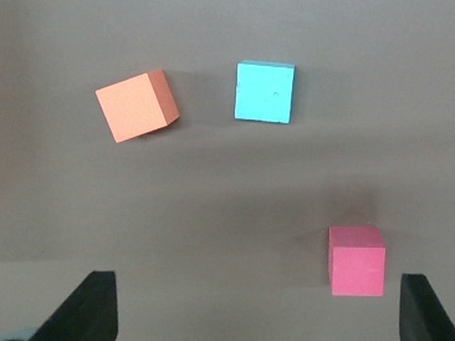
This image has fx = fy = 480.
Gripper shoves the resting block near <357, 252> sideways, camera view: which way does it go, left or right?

right

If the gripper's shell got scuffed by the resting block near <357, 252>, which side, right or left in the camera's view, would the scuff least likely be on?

left

